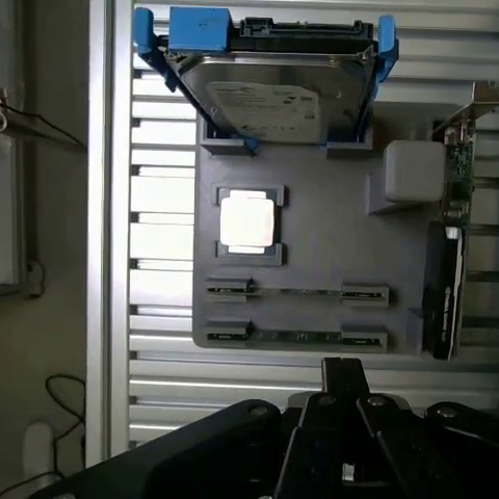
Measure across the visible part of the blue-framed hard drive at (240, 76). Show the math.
Physical span ≈ 11.1 cm
Edge pixels: (159, 73), (379, 83)
Apparent span = √((379 − 159)² + (83 − 73)²) = 220 px
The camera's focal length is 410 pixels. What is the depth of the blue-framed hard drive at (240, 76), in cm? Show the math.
Distance from the camera = focal length × physical span ÷ apparent span = 410 × 11.1 ÷ 220 = 20.7 cm
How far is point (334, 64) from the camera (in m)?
0.189
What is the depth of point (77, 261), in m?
1.226
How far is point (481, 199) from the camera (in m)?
0.341
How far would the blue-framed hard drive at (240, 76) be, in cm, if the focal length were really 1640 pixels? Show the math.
Distance from the camera = focal length × physical span ÷ apparent span = 1640 × 11.1 ÷ 220 = 82.7 cm
